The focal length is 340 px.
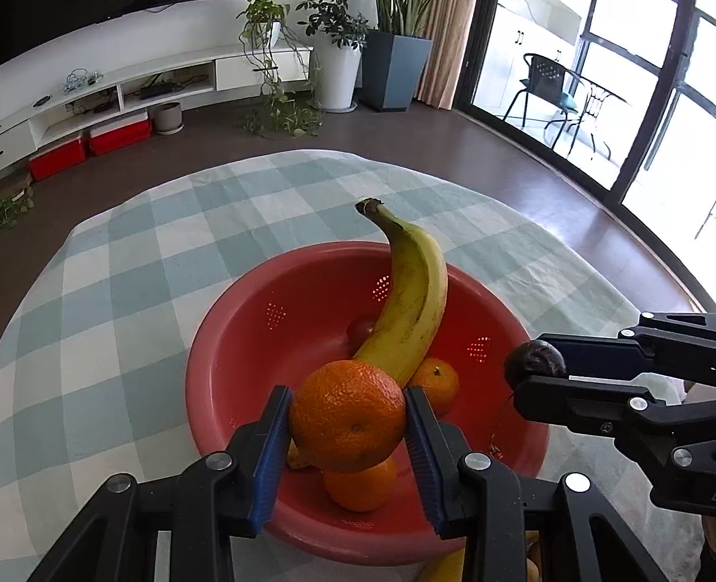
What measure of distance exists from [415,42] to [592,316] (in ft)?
6.67

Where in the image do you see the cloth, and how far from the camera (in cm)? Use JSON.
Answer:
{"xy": [94, 307], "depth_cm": 22.5}

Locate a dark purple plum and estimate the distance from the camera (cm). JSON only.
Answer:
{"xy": [535, 362], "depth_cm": 11.9}

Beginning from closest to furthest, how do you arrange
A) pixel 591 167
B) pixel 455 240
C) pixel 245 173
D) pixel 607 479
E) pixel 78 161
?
pixel 607 479 < pixel 455 240 < pixel 245 173 < pixel 78 161 < pixel 591 167

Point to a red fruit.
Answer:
(359,329)

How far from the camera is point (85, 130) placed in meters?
1.25

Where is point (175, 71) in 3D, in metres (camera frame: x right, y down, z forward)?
(-0.983, -1.230, 1.409)

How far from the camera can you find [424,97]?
7.282 feet

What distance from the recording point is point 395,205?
37.2 centimetres

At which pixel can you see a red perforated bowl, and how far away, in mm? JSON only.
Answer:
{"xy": [246, 353], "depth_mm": 189}

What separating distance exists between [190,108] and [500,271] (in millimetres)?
2121

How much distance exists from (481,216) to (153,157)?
5.080 feet

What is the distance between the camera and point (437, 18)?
1.76 metres

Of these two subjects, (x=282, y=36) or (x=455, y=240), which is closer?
(x=455, y=240)

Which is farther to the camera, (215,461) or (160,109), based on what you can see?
(160,109)

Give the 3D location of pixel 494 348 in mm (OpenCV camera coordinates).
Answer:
(87, 36, 205)

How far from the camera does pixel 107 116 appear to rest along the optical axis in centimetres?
118.4

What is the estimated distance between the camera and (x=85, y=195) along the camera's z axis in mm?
1099

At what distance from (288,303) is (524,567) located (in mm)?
196

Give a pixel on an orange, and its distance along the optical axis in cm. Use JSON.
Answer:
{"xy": [348, 414], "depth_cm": 9.7}

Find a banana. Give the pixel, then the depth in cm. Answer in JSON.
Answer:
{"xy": [413, 297], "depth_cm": 19.7}

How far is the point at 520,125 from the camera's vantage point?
219.2 cm

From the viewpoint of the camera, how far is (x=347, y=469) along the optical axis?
9.8 cm
